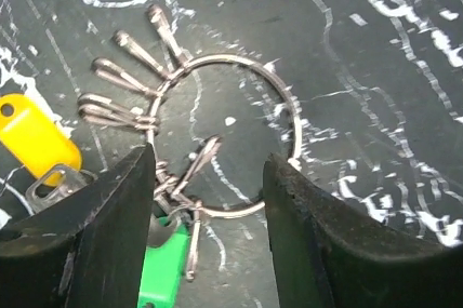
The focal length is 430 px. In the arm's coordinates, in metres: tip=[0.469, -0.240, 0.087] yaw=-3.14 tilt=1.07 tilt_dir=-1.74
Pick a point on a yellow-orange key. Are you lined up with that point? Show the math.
Yellow-orange key: pixel (32, 139)
Spot straight below the gripper: (170, 163)
Offset right in the image ≈ -0.064 m
Offset up in the image ≈ 0.009 m
Image right, in the arm's axes = (cos(yaw), sin(yaw)) = (cos(-3.14), sin(-3.14)) = (-1.000, -0.002)
Image up, in the arm's axes = (-sin(yaw), cos(yaw)) = (0.002, -1.000)
Move = offset right · image right + offset up · image up = -0.064 · (-1.000, -0.002) + 0.009 · (0.002, -1.000) = (0.064, -0.009) m
Goal = tip + move = (0.469, -0.240) + (0.064, -0.009) = (0.533, -0.249) m
Distance to move = √(0.064² + (-0.009)²) = 0.065 m
Lined up (within 0.02 m)? 0.065 ≥ 0.02, so no
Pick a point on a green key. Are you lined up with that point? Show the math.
Green key: pixel (159, 270)
Spot straight below the gripper: (170, 163)
Offset right in the image ≈ -0.004 m
Offset up in the image ≈ -0.050 m
Image right, in the arm's axes = (cos(yaw), sin(yaw)) = (cos(-3.14), sin(-3.14)) = (-1.000, -0.002)
Image up, in the arm's axes = (-sin(yaw), cos(yaw)) = (0.002, -1.000)
Move = offset right · image right + offset up · image up = -0.004 · (-1.000, -0.002) + (-0.050) · (0.002, -1.000) = (0.004, 0.050) m
Goal = tip + move = (0.469, -0.240) + (0.004, 0.050) = (0.473, -0.190) m
Distance to move = √(0.004² + 0.050²) = 0.050 m
Lined up (within 0.02 m)? 0.050 ≥ 0.02, so no
